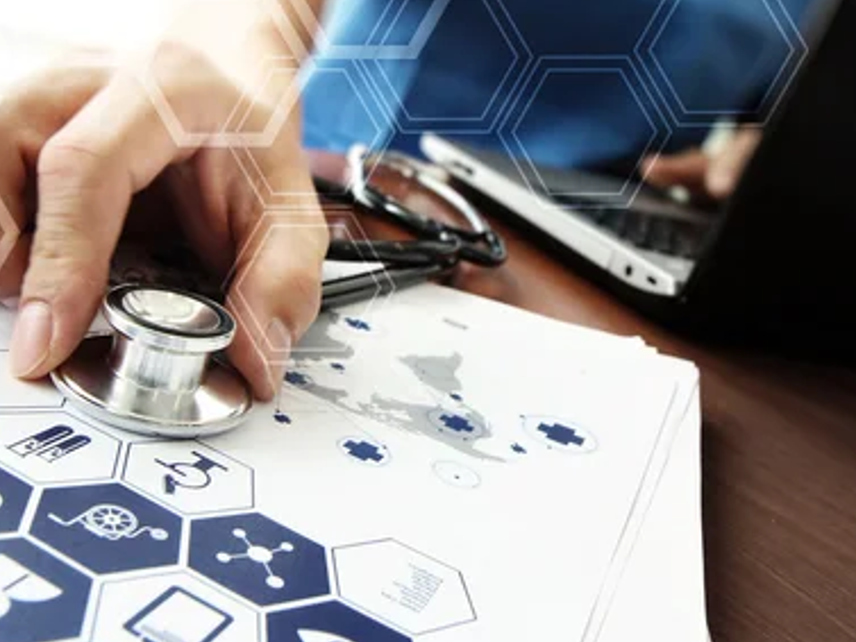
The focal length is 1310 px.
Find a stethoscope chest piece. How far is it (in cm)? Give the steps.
Position in the image: (157, 366)
Endpoints: (53, 370), (239, 375)
Apparent span = sqrt((239 - 53)^2 + (375 - 370)^2) = 186 px
Real span ≈ 4.5 cm
Depth = focal length * real span / apparent span = 1310 * 4.5 / 186 = 31.7 cm
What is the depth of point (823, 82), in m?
0.42
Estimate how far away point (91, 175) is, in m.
0.34
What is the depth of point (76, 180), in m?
0.34
